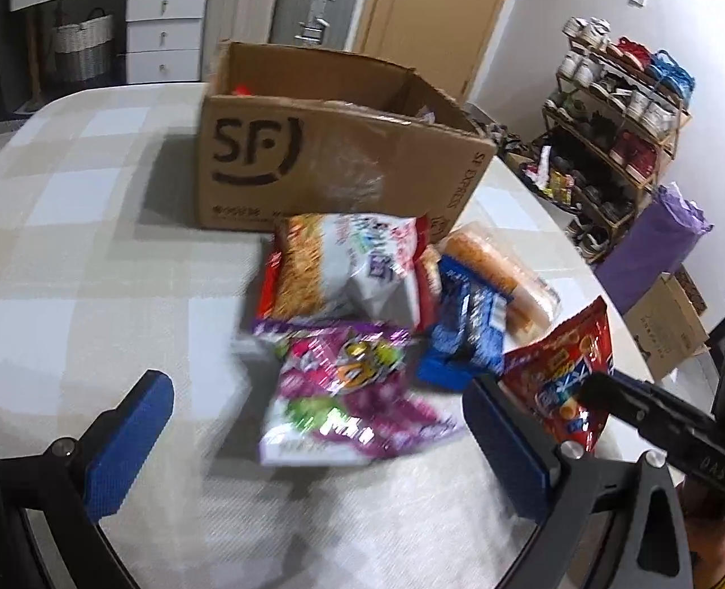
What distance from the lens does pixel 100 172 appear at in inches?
10.01

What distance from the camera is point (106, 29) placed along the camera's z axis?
0.969 meters

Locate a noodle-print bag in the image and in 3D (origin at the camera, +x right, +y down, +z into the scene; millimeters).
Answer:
(328, 270), at (-19, -13, 194)

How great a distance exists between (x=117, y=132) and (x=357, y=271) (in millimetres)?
354

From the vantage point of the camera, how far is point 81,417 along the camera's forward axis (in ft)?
0.447

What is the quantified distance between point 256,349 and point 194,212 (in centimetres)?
13.5

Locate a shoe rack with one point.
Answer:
(611, 110)

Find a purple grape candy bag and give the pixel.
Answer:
[350, 400]

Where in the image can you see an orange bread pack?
(502, 276)

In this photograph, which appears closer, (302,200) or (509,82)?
(302,200)

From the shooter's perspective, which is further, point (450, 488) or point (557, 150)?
point (557, 150)

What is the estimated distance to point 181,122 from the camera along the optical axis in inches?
13.63

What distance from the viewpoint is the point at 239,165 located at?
0.679ft

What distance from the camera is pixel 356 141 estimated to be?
0.209 m

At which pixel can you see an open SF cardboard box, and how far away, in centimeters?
(328, 157), 21.7 centimeters

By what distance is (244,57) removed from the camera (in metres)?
0.266

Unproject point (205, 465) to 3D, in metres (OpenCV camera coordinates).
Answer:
(-0.079, 0.091, 0.153)

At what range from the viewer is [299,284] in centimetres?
19.1

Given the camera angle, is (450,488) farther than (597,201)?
No

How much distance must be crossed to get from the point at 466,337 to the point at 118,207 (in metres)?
0.287

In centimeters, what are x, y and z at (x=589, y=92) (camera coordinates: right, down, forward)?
(128.3, -105.8, 135.5)

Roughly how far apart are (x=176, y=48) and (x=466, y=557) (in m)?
1.921

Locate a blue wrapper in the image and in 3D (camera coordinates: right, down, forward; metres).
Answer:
[469,326], at (0.065, 0.020, 0.204)
